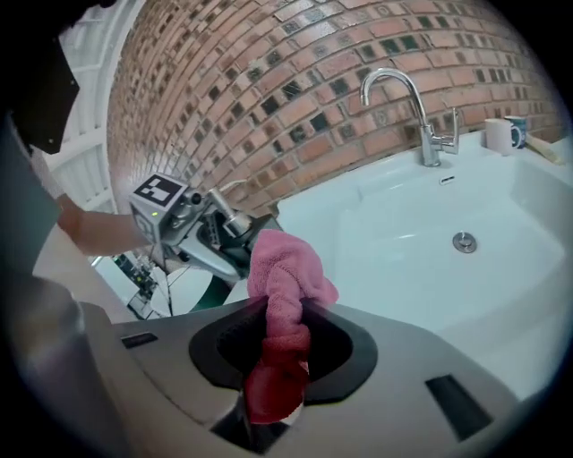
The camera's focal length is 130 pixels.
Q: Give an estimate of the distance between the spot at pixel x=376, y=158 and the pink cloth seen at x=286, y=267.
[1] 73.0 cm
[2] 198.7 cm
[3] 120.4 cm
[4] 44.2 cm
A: [4] 44.2 cm
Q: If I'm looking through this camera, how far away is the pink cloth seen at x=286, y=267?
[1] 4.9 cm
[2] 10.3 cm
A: [2] 10.3 cm
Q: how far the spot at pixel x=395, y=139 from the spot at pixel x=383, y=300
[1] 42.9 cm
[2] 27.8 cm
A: [1] 42.9 cm
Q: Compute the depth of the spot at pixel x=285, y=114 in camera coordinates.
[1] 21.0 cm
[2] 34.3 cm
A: [2] 34.3 cm
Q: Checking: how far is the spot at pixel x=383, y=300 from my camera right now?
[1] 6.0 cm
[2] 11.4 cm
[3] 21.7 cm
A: [3] 21.7 cm
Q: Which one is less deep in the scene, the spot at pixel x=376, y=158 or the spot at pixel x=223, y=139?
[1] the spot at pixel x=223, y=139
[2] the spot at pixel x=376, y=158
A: [2] the spot at pixel x=376, y=158
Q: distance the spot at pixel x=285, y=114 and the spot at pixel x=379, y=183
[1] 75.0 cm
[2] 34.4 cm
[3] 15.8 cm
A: [2] 34.4 cm
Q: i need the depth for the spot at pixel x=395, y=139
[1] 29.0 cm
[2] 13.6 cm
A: [1] 29.0 cm
